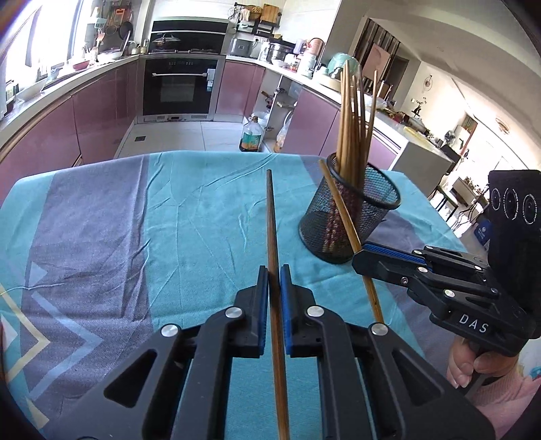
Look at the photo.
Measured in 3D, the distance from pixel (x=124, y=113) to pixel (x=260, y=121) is 126 cm.
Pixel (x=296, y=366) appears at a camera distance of 14 cm.
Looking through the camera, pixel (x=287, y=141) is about 139 cm away.
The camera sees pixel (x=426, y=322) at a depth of 19 cm.
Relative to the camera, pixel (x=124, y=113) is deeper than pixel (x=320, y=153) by 27 cm.
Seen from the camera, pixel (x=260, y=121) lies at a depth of 171 cm.
